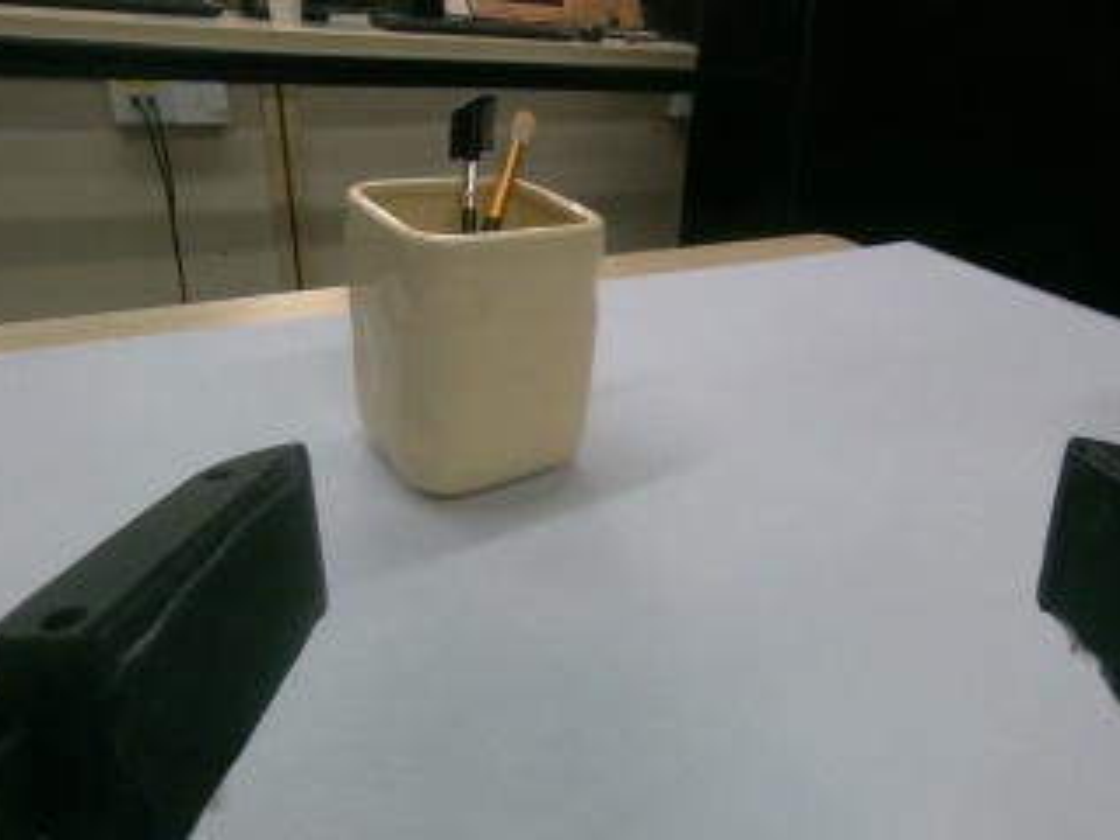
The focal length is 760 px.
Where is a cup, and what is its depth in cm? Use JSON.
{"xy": [474, 302], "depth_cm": 26.2}
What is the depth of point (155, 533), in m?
0.07
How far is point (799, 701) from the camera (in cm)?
23.4
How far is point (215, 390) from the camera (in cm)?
36.3
